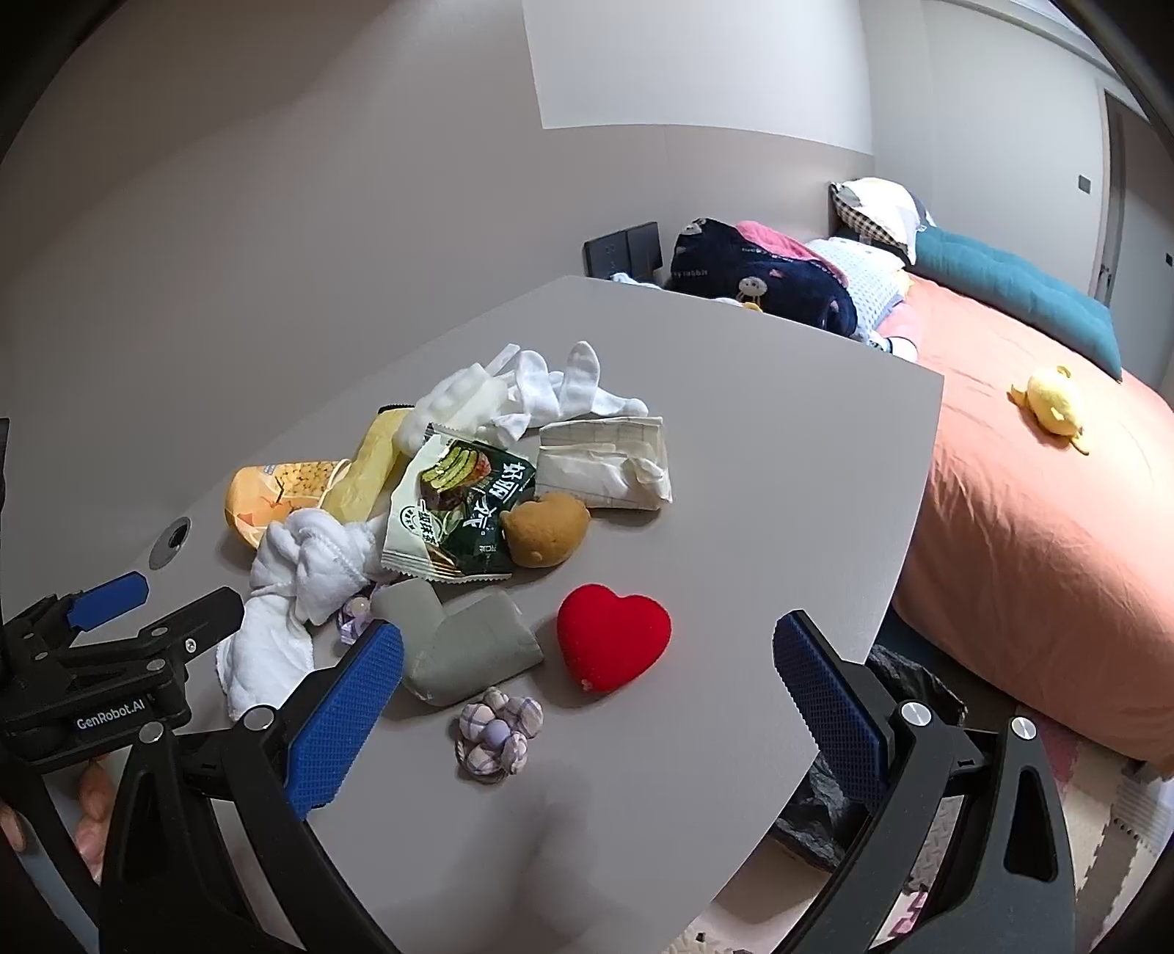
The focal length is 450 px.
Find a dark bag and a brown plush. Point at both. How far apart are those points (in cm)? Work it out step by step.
Dark bag: pixel (902, 682), depth ≈ 59.3 cm
Brown plush: pixel (547, 529), depth ≈ 21.3 cm
Gap in the image plane ≈ 64.9 cm
Depth gap = 59.3 - 21.3 = 38.0 cm
Straight-line distance = sqrt(gap in the image plane^2 + depth gap^2) = sqrt(64.9^2 + 38.0^2) = 75.2 cm
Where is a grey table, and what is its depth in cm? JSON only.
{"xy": [771, 456], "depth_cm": 27.0}
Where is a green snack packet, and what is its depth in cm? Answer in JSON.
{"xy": [459, 514], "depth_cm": 22.8}
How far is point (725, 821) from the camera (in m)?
0.132
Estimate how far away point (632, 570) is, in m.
0.224
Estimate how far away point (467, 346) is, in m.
0.448
